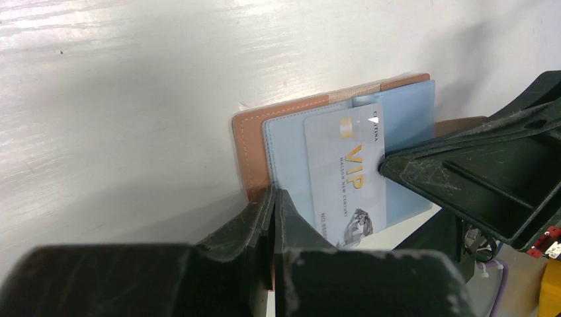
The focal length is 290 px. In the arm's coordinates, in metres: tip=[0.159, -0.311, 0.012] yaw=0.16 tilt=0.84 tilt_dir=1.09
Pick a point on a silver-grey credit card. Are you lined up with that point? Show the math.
Silver-grey credit card: at (343, 132)
Spot straight below the gripper: (273, 192)
Gap right in the image ~ 0.043 m
Gap up in the image ~ 0.028 m
Image right, in the arm's axes = (cos(yaw), sin(yaw)) = (cos(0.16), sin(0.16)) = (0.987, 0.159)
Image up, in the arm's axes = (-sin(yaw), cos(yaw)) = (-0.159, 0.987)
Move = gap right * image right + gap up * image up = 0.043 * (0.987, 0.159) + 0.028 * (-0.159, 0.987) = (0.038, 0.034) m
Target = tip + move = (0.159, -0.311) + (0.038, 0.034) = (0.197, -0.277) m
Distance to move = sqrt(0.038**2 + 0.034**2) = 0.051 m
Lined up (within 0.02 m)? 0.051 >= 0.02, so no
